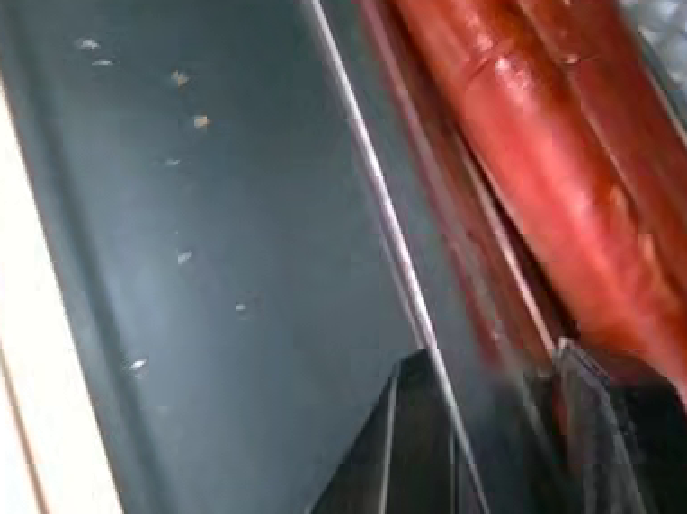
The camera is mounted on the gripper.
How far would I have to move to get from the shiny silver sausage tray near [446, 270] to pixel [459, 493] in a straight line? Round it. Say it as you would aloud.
four centimetres
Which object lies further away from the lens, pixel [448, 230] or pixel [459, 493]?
pixel [448, 230]
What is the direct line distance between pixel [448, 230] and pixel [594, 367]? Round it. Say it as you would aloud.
three centimetres
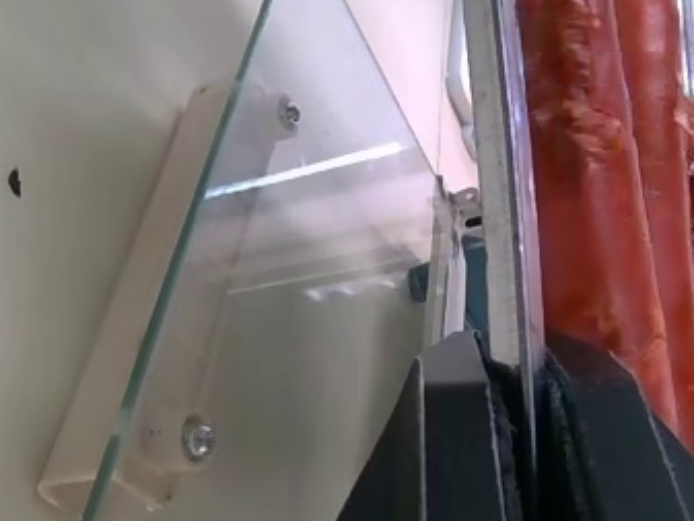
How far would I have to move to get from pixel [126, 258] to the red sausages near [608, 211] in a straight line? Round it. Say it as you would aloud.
fifteen centimetres
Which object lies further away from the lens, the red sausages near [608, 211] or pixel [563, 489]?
the red sausages near [608, 211]
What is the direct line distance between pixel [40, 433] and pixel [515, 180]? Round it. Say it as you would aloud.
thirteen centimetres
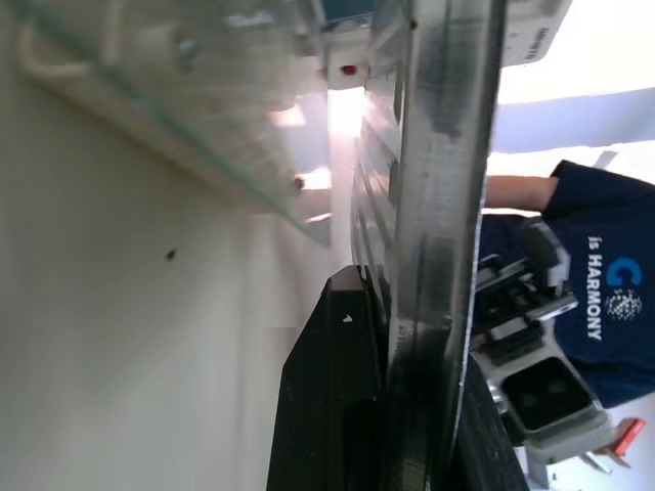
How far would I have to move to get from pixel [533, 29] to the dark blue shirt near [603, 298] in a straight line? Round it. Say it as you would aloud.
sixty-eight centimetres
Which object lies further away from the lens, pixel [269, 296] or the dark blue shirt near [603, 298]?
the dark blue shirt near [603, 298]
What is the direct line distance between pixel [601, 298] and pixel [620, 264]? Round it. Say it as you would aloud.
seven centimetres
